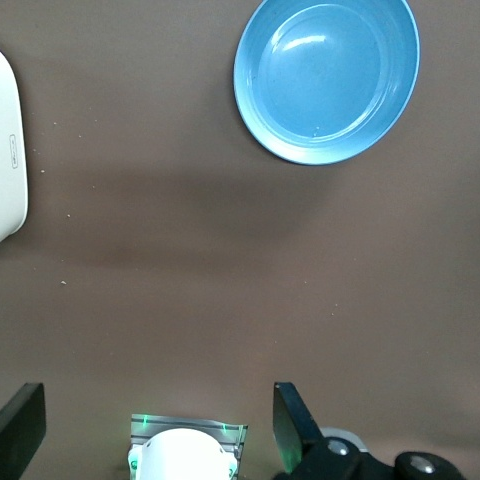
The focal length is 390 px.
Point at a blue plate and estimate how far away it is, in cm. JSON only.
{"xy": [325, 75], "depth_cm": 43.6}
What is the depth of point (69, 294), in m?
0.557
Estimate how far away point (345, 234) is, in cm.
51.6
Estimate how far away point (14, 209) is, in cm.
45.6
